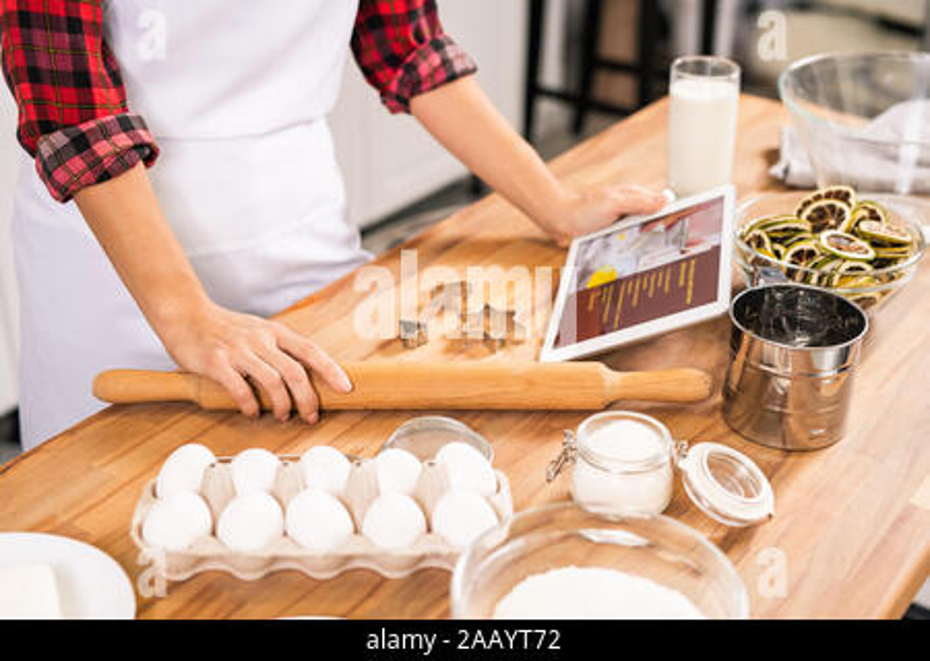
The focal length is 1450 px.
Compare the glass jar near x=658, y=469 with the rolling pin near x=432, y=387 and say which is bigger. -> The rolling pin, in real size.
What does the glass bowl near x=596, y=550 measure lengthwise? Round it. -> 15 centimeters, roughly.
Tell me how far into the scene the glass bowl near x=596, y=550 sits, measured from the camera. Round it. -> The camera is 83 centimeters from the glass bowl near x=596, y=550.
